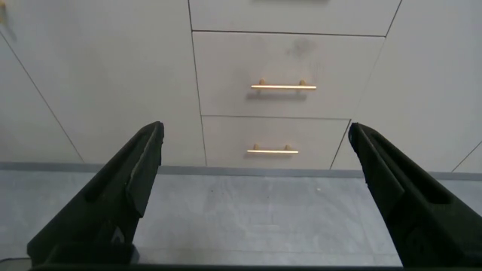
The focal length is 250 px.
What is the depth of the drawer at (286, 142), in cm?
80.2
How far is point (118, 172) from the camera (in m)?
0.098
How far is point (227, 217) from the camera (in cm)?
77.4
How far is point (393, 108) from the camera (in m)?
0.696
